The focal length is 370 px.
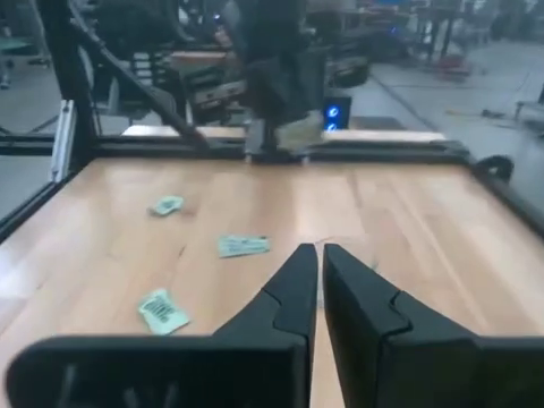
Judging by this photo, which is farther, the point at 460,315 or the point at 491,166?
the point at 491,166

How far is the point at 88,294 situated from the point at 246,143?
0.41m

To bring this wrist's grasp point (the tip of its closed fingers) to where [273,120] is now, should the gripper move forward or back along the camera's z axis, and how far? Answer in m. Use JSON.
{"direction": "forward", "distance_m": 0.233}

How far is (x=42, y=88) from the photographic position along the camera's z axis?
4115mm

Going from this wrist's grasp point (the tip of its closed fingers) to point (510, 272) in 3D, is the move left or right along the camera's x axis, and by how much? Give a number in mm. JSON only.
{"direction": "right", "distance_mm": 275}

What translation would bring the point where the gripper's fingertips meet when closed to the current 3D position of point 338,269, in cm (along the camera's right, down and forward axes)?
(0.1, -0.2, -2.0)

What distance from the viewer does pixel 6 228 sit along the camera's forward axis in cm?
49.5

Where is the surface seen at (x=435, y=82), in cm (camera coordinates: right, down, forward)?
(207.4, -154.1, 453.7)

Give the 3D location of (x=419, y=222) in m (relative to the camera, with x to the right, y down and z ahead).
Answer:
(0.217, 0.027, 0.528)

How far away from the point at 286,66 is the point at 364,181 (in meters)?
0.36

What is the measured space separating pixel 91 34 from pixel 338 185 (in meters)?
0.49

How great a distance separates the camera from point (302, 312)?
0.214ft

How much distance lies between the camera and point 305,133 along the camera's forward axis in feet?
1.01

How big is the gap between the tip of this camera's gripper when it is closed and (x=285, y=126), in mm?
240

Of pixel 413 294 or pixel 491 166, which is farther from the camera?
pixel 491 166

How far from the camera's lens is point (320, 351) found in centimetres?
33.3

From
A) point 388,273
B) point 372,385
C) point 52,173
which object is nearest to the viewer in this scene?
point 372,385

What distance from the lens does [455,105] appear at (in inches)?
163.01

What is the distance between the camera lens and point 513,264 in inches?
17.48

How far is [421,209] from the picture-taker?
56.0cm

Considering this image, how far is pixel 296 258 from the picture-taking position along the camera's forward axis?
92mm

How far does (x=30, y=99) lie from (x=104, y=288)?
4244 mm

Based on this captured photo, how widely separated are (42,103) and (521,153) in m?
4.53

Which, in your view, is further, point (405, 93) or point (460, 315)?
point (405, 93)

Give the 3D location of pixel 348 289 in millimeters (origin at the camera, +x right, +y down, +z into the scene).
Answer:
(17, 19, 79)

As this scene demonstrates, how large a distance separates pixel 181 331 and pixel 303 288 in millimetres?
312

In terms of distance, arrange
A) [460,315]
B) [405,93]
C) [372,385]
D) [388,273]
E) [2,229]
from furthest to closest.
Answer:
[405,93], [2,229], [388,273], [460,315], [372,385]
